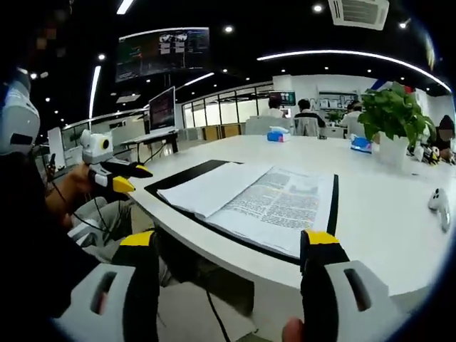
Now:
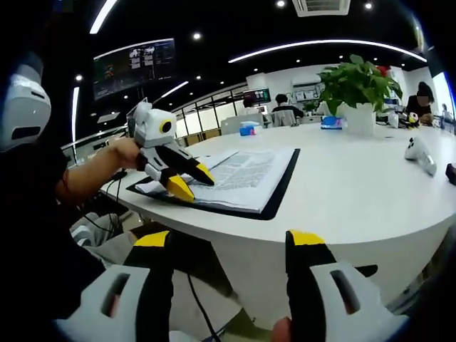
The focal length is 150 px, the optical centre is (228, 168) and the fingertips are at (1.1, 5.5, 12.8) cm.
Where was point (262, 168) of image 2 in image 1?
[309, 201]
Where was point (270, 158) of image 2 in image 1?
[313, 187]
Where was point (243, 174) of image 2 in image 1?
[290, 204]
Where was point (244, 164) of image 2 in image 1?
[286, 187]
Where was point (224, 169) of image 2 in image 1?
[266, 189]
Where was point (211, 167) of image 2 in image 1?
[250, 182]
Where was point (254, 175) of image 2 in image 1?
[305, 211]
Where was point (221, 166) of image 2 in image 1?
[261, 185]
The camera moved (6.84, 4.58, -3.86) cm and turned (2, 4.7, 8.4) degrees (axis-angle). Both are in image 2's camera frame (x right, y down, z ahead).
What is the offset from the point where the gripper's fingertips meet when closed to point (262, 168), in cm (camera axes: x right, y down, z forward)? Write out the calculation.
Same point in image 1: (309, 201)
Lens distortion: too large to triangulate
Depth by eye ≈ 29.7 cm
Right of the camera = (x - centre x) · depth / focal length = (262 - 228) · 29.7 / 150 = 6.7 cm
Down from the camera = (y - centre y) · depth / focal length = (168 - 168) · 29.7 / 150 = 0.0 cm
From the fingertips = (right, down, depth) - fingertips = (6.7, 0.0, 29.7) - (1.1, 5.5, 12.8) = (5.6, -5.5, 16.9) cm
Between the fingers? no
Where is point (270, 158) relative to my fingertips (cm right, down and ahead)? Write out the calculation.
Same point in image 1: (313, 187)
Lens distortion: too large to triangulate
Depth by eye ≈ 35.0 cm
Right of the camera ≈ 10.0 cm
Down from the camera ≈ -2.5 cm
From the fingertips = (right, down, depth) - fingertips = (10.0, -2.5, 35.0) - (1.1, 5.5, 12.8) = (8.9, -8.0, 22.2) cm
Between the fingers? no
